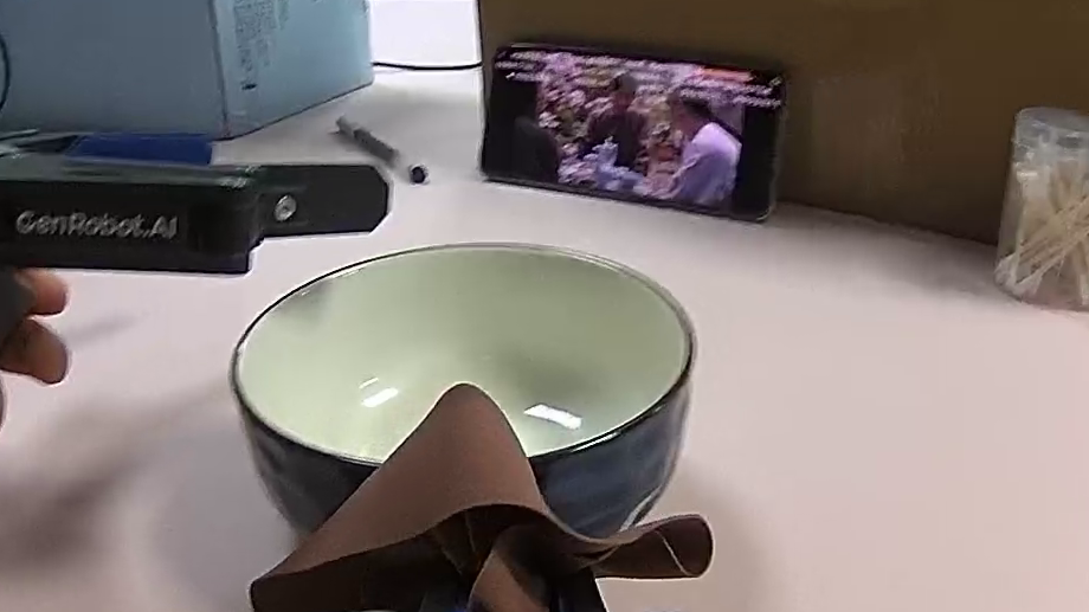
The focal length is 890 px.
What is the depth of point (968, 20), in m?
0.347
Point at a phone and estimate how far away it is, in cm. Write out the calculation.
Position in the image: (572, 118)
Endpoints: (622, 199), (641, 54)
Apparent size = √((641 − 622)² + (199 − 54)²) = 146 px
True size ≈ 7.6 cm
Depth = focal length × true size / apparent size = 890 × 7.6 / 146 = 46.3 cm
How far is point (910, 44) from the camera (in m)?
0.367
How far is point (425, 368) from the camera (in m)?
0.269
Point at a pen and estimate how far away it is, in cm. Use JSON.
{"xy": [348, 129], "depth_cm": 57.3}
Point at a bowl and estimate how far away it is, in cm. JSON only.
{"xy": [579, 348], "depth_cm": 26.4}
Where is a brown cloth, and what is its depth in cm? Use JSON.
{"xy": [453, 509], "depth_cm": 12.0}
